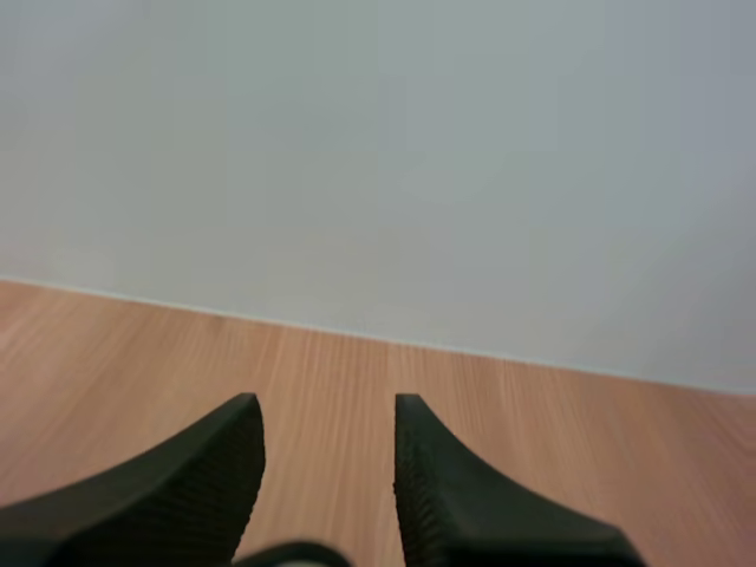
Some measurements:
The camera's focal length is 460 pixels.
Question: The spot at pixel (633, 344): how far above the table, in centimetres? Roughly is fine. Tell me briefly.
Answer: Its height is 3 cm.

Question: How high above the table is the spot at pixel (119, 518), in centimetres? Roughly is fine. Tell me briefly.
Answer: It's 17 cm up.

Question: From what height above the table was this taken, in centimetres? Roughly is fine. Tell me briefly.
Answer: The camera is at 23 cm.

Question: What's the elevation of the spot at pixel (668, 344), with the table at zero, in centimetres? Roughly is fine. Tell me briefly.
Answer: Its height is 4 cm.

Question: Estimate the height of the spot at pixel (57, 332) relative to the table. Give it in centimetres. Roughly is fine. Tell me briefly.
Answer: Its height is 0 cm.

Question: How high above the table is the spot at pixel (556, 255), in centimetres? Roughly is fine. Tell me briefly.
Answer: It's 10 cm up.

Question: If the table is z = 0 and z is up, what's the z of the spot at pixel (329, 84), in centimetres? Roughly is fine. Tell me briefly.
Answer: It's 18 cm up.

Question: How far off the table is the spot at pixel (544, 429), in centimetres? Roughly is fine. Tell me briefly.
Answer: Its height is 0 cm.

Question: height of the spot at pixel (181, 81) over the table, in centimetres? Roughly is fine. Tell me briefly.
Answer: It's 17 cm up.

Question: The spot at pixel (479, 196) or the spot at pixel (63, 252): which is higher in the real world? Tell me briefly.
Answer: The spot at pixel (479, 196) is higher.

